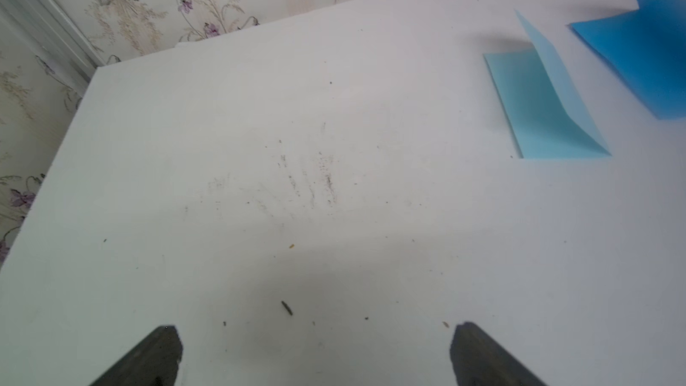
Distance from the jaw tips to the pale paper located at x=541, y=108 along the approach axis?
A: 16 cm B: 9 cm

A: 16 cm

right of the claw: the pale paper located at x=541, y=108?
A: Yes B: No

A: Yes

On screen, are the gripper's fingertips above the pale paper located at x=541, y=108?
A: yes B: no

B: no

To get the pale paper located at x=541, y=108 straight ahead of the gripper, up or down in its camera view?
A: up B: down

A: up

